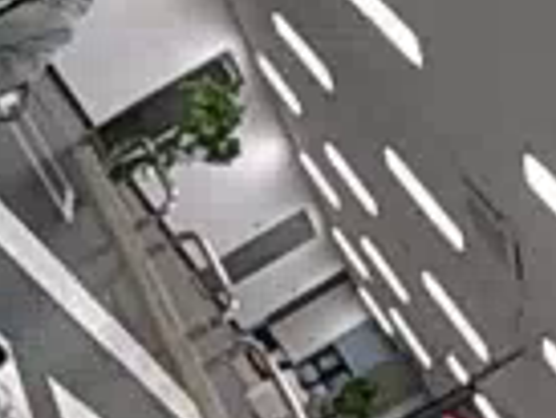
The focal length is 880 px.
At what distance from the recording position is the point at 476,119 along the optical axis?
18.212ft

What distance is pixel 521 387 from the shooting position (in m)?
7.943

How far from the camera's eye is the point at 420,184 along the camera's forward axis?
24.182 feet

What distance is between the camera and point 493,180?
19.409ft

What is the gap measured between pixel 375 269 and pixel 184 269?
6.634 ft

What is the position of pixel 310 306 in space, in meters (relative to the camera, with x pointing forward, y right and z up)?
(9.365, 0.343, -1.031)

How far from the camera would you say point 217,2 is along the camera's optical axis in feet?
28.401

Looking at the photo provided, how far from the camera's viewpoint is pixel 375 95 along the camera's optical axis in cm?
733.5

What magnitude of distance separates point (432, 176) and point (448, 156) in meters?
0.573

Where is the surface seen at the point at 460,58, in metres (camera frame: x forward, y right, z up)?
(5.296, 1.097, 0.903)

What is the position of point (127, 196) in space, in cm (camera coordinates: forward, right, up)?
(868.4, -147.8, 12.0)

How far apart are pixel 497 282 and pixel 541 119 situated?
100.93 inches

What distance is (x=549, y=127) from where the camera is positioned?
15.436 feet

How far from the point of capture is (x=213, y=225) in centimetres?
915.0

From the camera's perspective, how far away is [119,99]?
8.600 meters

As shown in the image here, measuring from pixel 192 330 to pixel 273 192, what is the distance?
1849mm
